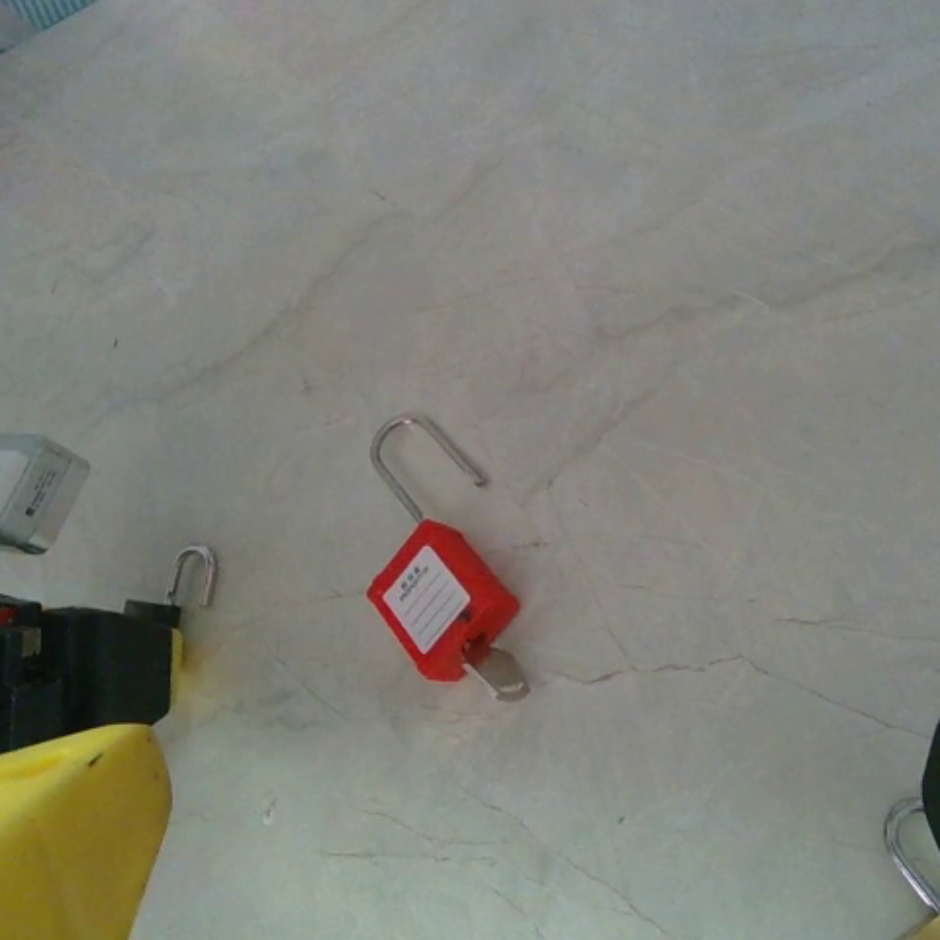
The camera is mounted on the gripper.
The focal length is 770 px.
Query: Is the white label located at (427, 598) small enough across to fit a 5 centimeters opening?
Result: yep
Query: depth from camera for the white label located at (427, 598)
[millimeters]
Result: 274 millimeters
